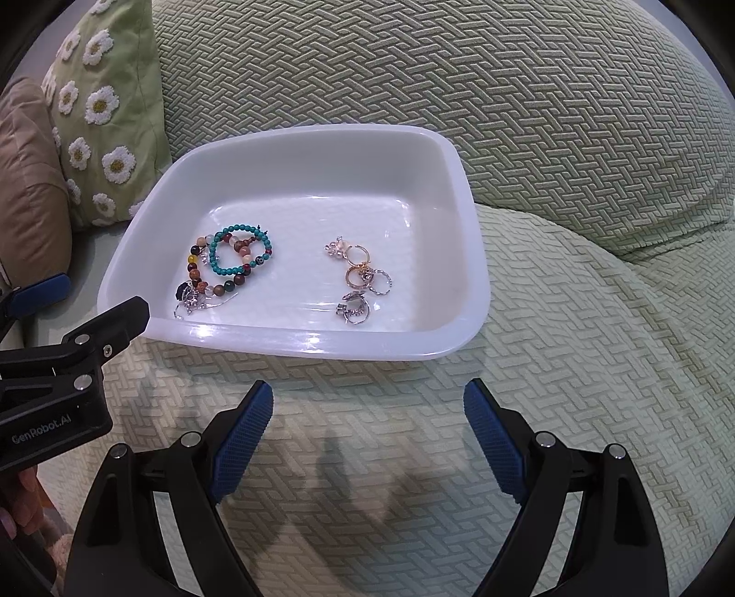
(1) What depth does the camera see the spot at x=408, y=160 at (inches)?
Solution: 9 in.
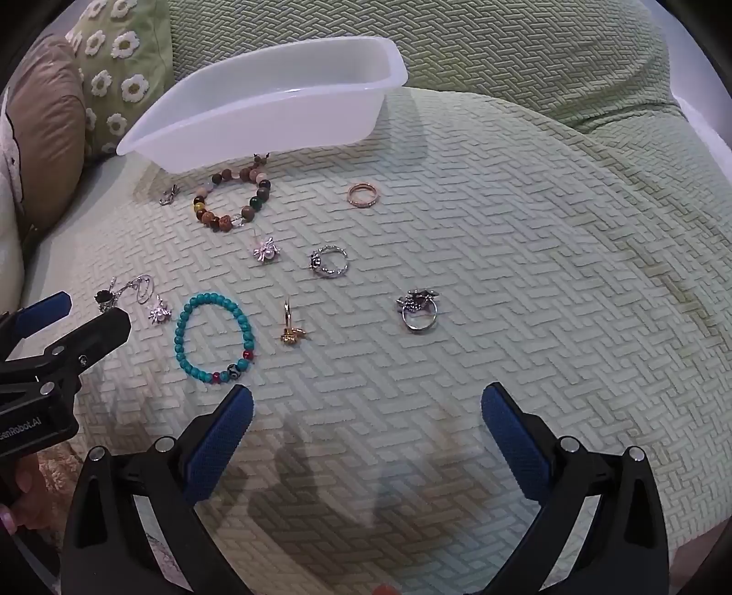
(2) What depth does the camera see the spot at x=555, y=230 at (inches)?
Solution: 7 in.
